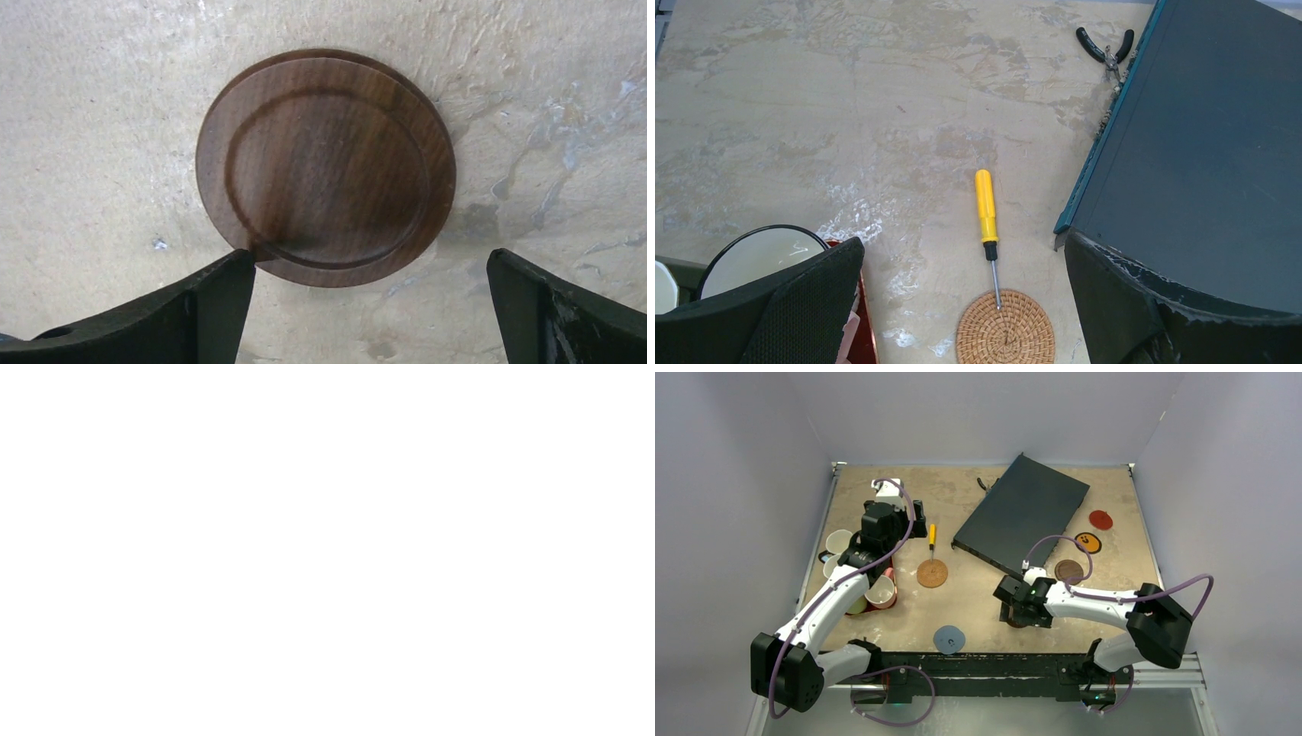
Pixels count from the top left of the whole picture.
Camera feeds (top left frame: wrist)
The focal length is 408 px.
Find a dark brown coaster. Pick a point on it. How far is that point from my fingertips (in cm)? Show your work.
Where the fingertips would meet: pixel (370, 256), depth ≈ 15.0 cm
Dark brown coaster: pixel (326, 167), depth ≈ 13.8 cm
Forward = object depth - fingertip depth = 13.8 - 15.0 = -1.2 cm
Right of the fingertips ≈ -1.5 cm
Down from the fingertips ≈ -3.2 cm
Total distance = sqrt(forward^2 + right^2 + down^2) = sqrt((-1.2)^2 + (-1.5)^2 + (-3.2)^2) = 3.7 cm
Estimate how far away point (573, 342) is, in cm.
8.7
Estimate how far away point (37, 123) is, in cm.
13.7
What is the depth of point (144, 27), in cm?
12.2
